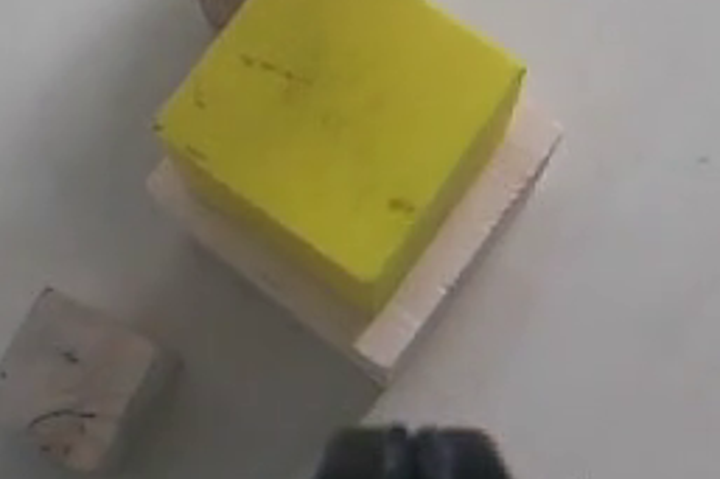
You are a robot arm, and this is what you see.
Question: Grasp planning: width of the smallest cube at pixel <82, 379>? Give it in cm.
Answer: Around 4.1 cm.

Question: I'm trying to figure out if the yellow cube at pixel <343, 113> or the smallest cube at pixel <82, 379> is closer to the camera. Which?
Answer: The yellow cube.

